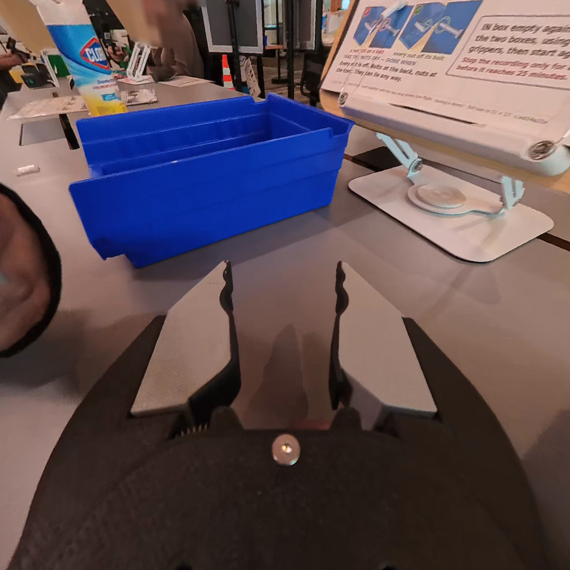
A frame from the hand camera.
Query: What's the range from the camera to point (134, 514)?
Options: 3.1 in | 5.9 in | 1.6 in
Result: 1.6 in
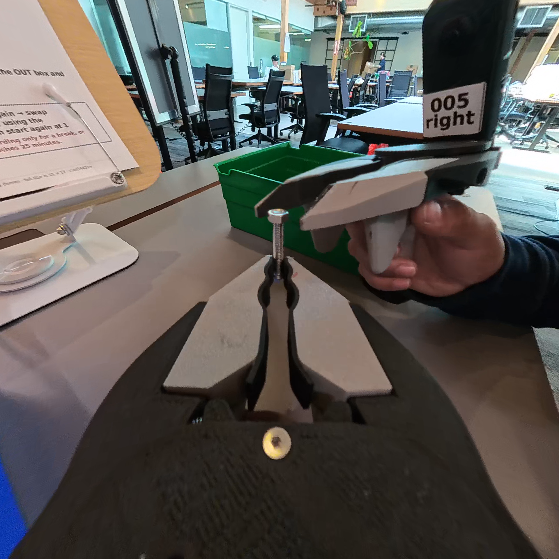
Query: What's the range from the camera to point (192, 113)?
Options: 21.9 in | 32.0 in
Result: 32.0 in
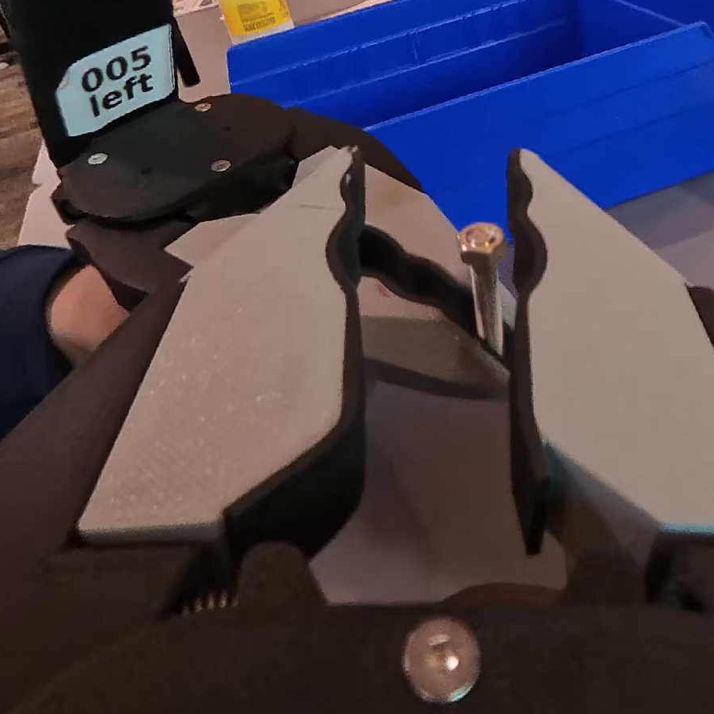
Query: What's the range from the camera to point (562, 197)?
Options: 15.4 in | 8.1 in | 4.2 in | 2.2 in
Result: 4.2 in
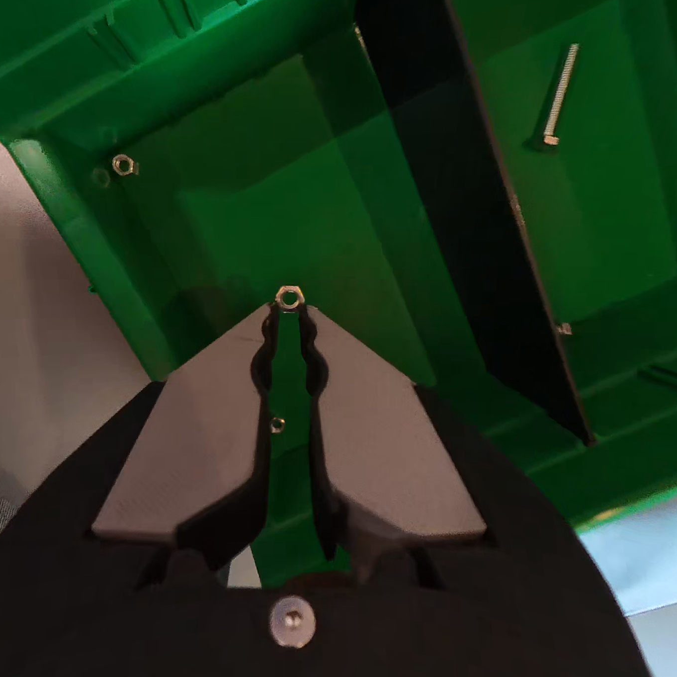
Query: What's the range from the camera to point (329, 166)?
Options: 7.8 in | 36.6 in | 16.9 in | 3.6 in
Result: 7.8 in
